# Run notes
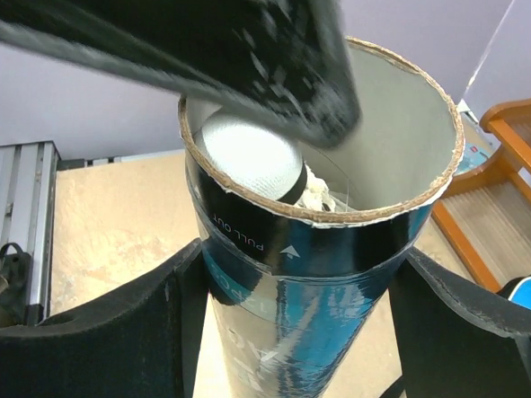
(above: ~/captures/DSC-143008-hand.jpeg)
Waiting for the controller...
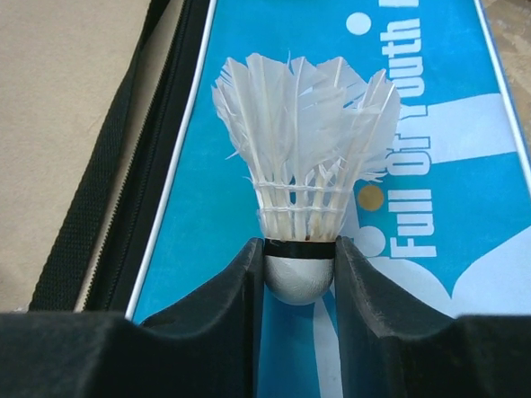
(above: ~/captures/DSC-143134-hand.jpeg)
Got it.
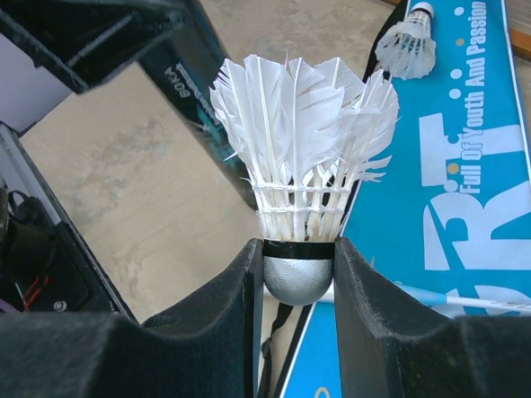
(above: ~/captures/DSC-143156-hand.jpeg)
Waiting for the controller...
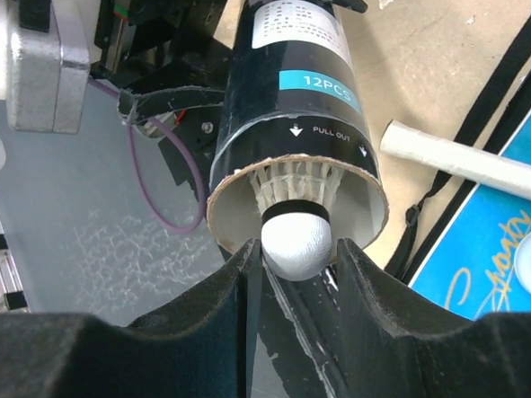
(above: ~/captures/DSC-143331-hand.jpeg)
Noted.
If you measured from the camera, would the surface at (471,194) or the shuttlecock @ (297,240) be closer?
The shuttlecock @ (297,240).
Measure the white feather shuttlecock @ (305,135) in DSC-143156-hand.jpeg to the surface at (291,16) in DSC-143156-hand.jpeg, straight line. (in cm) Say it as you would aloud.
Fifty-two centimetres.
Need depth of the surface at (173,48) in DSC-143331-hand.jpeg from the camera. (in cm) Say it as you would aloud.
Twenty-four centimetres.
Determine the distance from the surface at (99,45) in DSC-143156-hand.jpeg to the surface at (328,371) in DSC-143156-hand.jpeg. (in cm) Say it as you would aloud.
Thirty-one centimetres.
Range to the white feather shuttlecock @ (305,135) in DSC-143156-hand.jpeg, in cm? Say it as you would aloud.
Twelve centimetres.
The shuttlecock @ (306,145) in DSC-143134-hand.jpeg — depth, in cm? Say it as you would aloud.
Twelve centimetres.
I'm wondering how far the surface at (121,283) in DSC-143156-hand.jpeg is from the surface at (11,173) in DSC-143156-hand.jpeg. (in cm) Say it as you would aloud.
Twenty-nine centimetres.
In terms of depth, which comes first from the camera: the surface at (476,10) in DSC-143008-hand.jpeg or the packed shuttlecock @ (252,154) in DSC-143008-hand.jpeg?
The packed shuttlecock @ (252,154) in DSC-143008-hand.jpeg.
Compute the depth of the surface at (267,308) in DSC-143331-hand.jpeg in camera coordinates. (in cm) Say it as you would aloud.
Forty-three centimetres.
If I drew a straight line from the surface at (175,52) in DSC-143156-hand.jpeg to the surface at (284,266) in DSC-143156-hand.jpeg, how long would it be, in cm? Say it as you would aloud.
Eighteen centimetres.
